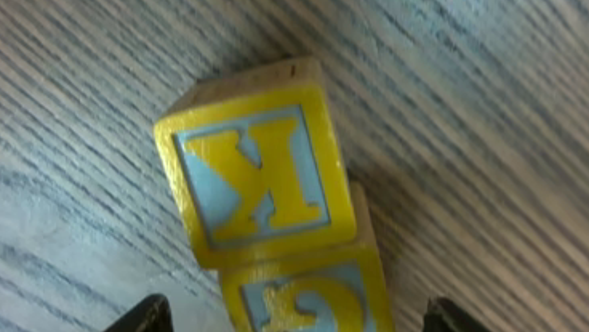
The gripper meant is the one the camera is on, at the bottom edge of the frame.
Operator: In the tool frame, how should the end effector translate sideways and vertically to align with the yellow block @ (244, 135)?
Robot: 8 millimeters left / 35 millimeters up
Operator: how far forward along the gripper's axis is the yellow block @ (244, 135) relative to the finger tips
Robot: 6 millimeters
